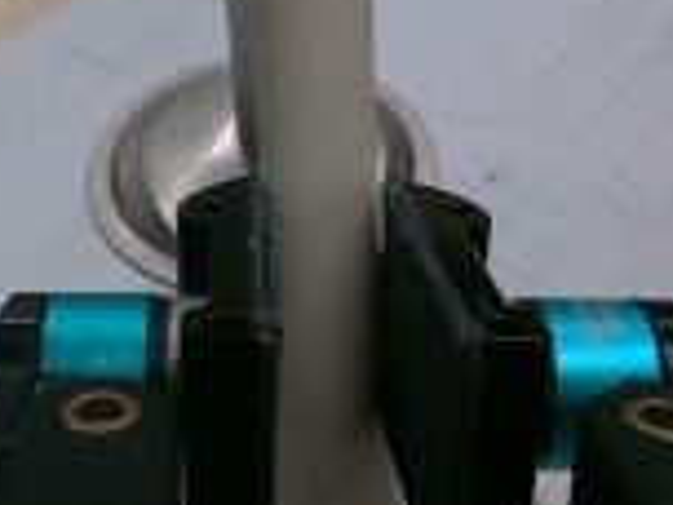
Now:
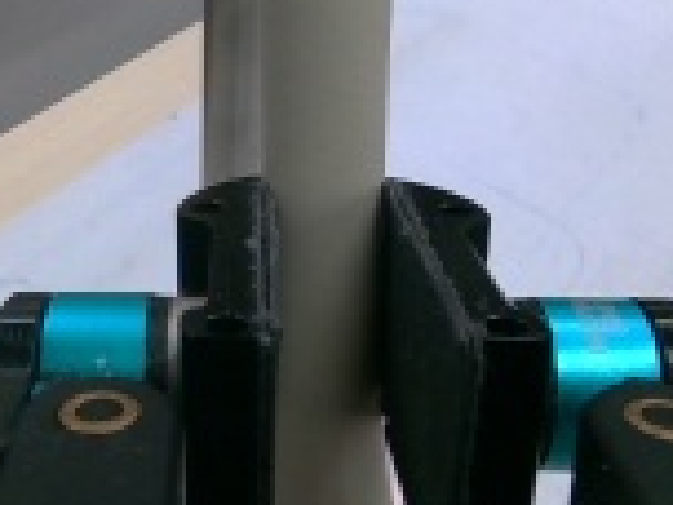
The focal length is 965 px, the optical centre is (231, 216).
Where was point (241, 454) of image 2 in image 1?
on the gripper
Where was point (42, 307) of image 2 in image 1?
on the gripper
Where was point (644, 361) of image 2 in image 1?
on the gripper
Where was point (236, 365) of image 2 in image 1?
on the gripper
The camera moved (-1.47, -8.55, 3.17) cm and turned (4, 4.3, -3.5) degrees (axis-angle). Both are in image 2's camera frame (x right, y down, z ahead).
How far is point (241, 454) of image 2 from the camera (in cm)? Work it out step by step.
In image 1: it moves with the camera, so can't triangulate
Depth ≈ 7.8 cm
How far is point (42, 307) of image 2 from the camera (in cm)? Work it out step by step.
In image 1: it moves with the camera, so can't triangulate
Depth ≈ 8.7 cm
